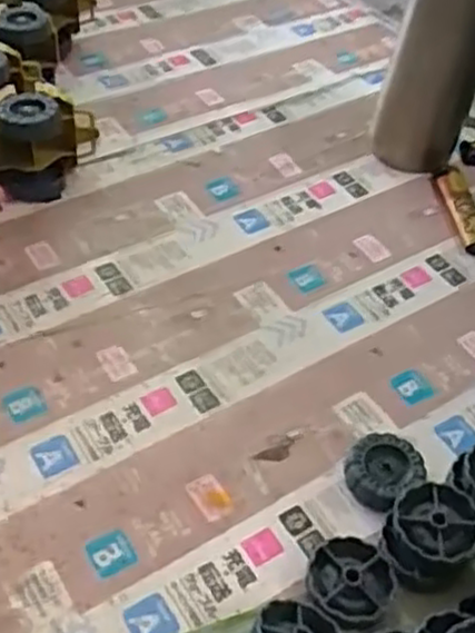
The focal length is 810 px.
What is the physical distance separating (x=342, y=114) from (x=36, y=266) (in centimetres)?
28.2

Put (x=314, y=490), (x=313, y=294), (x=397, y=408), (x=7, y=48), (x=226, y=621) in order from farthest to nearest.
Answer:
(x=7, y=48) → (x=313, y=294) → (x=397, y=408) → (x=314, y=490) → (x=226, y=621)

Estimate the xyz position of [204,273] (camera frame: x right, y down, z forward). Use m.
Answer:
(-0.021, -0.028, 0.507)

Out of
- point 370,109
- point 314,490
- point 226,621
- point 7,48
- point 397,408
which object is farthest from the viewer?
point 370,109

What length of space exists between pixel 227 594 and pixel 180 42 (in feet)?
1.63

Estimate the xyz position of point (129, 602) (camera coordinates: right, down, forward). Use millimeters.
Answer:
(-48, 127, 362)

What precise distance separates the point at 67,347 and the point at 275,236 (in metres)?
0.16

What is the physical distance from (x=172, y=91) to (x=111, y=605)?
417 millimetres

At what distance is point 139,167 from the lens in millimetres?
575

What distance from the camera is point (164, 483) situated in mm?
405

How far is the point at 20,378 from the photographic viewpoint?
43.3 cm

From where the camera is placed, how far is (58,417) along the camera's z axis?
42.4 centimetres

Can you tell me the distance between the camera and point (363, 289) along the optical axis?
511mm

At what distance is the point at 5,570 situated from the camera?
0.36 m

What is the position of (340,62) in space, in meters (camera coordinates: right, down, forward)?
(0.090, -0.220, 0.693)

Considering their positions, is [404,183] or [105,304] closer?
[105,304]

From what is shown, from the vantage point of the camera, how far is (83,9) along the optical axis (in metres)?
0.67

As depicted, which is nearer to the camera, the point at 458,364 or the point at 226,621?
the point at 226,621

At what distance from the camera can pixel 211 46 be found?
2.309 ft

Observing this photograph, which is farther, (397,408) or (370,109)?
(370,109)

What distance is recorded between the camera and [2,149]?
0.53m

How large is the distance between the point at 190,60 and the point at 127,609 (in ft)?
1.57

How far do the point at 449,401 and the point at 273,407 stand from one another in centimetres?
10.1
